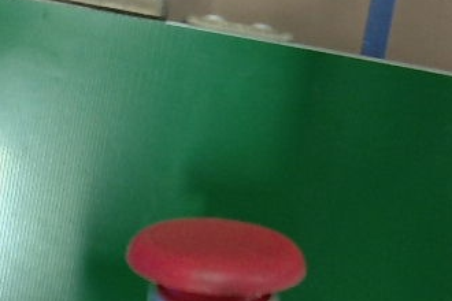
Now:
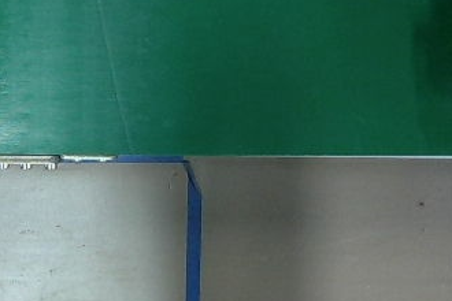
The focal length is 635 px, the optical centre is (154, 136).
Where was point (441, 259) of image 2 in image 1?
out of view
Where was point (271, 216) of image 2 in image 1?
out of view
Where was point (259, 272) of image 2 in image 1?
out of view
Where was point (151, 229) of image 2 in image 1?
out of view
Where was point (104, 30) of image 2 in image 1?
hidden
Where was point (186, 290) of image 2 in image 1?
out of view
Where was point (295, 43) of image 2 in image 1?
out of view
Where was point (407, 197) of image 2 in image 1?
out of view
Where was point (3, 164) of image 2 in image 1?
out of view
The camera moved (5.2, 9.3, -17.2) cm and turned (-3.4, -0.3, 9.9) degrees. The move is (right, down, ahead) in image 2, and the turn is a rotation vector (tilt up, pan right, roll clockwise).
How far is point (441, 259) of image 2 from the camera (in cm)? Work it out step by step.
Same point in image 1: out of view, so can't triangulate
Estimated depth: about 45.5 cm
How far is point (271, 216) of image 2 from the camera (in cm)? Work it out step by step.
Same point in image 1: out of view, so can't triangulate
Estimated depth: about 45.0 cm
